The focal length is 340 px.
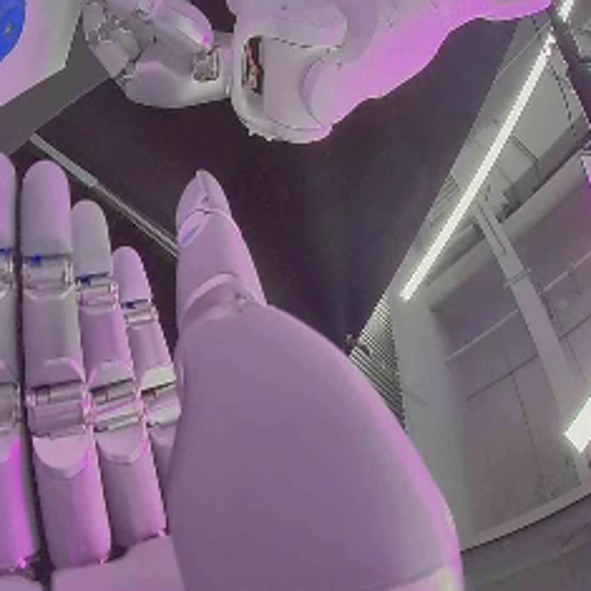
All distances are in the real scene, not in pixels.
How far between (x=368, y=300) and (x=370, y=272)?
0.349ft

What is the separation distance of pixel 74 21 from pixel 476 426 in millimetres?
3126

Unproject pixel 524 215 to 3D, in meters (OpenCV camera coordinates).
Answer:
(2.154, -0.614, 2.834)

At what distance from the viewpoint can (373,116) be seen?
3.803 feet

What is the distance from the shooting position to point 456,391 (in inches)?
110.84

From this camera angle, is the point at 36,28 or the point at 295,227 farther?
the point at 295,227

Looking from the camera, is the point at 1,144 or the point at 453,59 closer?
the point at 1,144

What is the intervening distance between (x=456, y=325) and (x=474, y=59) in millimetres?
2137

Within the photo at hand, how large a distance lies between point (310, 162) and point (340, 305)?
1.653 feet

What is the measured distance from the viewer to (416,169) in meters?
1.29

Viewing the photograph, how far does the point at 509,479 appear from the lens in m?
2.22

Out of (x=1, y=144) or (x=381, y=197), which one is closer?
(x=1, y=144)

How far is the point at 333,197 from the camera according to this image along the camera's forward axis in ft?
4.05

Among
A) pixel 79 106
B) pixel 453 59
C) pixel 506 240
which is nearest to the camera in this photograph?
pixel 79 106

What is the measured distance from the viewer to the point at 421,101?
1.19m

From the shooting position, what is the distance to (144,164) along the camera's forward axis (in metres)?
0.99

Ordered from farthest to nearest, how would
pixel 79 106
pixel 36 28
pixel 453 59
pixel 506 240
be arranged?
1. pixel 506 240
2. pixel 453 59
3. pixel 79 106
4. pixel 36 28

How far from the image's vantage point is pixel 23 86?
0.24 meters

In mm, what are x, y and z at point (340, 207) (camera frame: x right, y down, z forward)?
(172, -261, 1261)

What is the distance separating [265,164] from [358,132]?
1.138 ft

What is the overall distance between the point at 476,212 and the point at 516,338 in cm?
90.3

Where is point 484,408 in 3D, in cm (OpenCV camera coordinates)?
(162.3, 72.5, 263.3)

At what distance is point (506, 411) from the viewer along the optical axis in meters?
2.49
